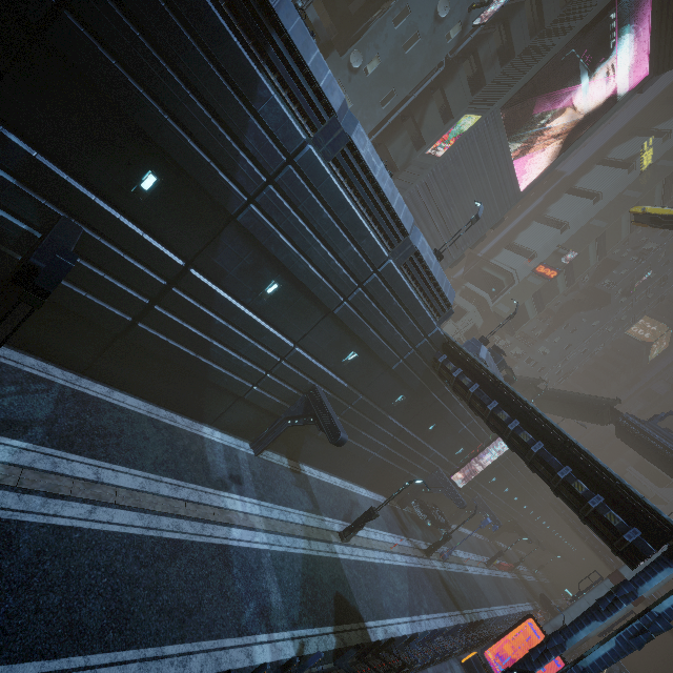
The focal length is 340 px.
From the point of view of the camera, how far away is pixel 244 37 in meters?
9.60

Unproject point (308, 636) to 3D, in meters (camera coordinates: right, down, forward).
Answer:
(-1.00, 10.80, 12.11)

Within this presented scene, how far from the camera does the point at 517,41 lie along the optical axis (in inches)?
1040

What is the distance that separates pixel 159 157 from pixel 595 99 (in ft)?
135

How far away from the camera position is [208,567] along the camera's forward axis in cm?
1103

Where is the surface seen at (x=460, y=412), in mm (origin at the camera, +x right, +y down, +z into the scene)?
(9484, 5852, 25828)

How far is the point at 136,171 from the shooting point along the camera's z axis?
10094mm

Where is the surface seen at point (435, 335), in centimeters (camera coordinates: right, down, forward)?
(580, -3, 1962)

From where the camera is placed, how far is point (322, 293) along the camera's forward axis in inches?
586

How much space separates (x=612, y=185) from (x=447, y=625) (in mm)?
58315

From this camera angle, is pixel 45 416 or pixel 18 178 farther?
pixel 45 416

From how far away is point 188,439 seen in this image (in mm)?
14805

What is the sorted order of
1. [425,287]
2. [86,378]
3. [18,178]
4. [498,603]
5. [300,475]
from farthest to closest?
[498,603]
[300,475]
[425,287]
[86,378]
[18,178]

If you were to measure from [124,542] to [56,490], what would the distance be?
233cm

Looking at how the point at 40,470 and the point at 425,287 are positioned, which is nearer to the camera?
the point at 40,470

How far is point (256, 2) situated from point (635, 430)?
140 feet

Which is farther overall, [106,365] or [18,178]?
[106,365]

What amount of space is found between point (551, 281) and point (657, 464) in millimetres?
25992

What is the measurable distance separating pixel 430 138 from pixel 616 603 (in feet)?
99.5

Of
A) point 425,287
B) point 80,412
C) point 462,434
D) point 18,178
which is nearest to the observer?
point 18,178

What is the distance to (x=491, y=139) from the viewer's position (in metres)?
26.8

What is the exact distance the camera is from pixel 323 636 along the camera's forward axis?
12.6 meters

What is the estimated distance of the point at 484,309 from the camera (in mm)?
54500
